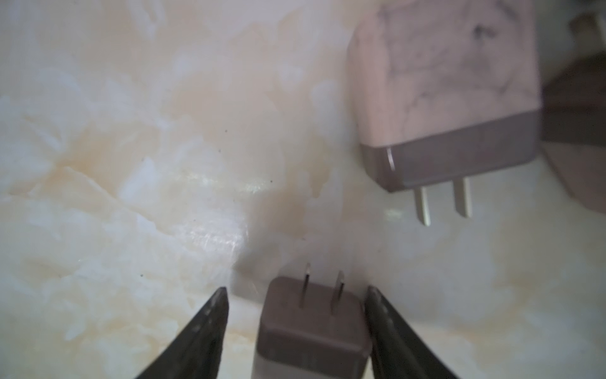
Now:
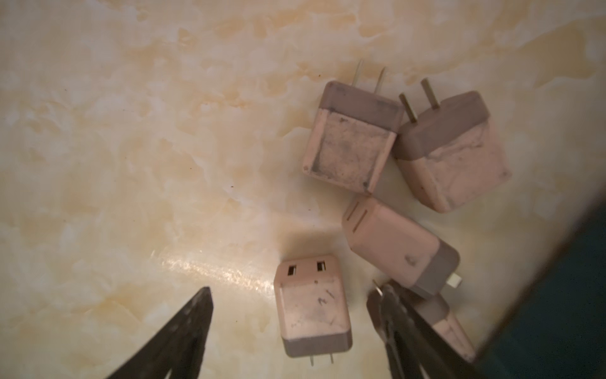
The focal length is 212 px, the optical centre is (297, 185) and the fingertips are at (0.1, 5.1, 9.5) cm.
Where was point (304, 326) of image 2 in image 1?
[434, 110]
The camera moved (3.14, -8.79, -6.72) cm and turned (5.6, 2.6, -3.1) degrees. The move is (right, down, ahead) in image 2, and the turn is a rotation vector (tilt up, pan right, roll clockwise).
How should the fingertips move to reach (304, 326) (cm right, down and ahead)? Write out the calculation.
Same point in image 1: (434, 110)
Lens distortion: small
With the camera's turn undone = (434, 110) rotated by (-5.6, -2.6, 3.1) degrees = (420, 141)
Shift in y = 141 - 326 = -185 px
Pixels from centre = 141 - 185 = -44 px
Depth = (focal length · move down - pixels from centre · move ahead) / shift = (212 · (-8.79) - (-44) · (-6.72)) / (-185) = (-1863.48 - 295.68) / (-185) = -2159.16 / (-185) = 11.7 cm
Right of the camera ≈ 0.4 cm
Down from the camera ≈ 7.2 cm
From the fingertips = (right, down, depth) - fingertips = (0.4, 7.2, 11.7) - (0.1, 5.1, 9.5) = (0.3, 2.1, 2.2) cm
Would closing now pinch that exact spot? no
